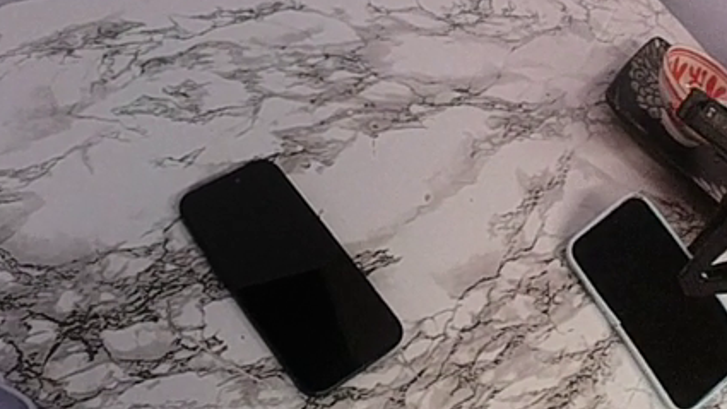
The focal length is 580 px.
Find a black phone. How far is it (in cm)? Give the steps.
Location: (291, 278)
Endpoints: (220, 177), (359, 370)
Apparent span = sqrt((359 - 220)^2 + (370 - 177)^2) = 238 px
Physical span ≈ 14.6 cm
Depth = focal length * physical span / apparent span = 580 * 14.6 / 238 = 35.6 cm
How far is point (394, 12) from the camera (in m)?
0.51
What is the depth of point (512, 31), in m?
0.53
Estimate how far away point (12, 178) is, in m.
0.35
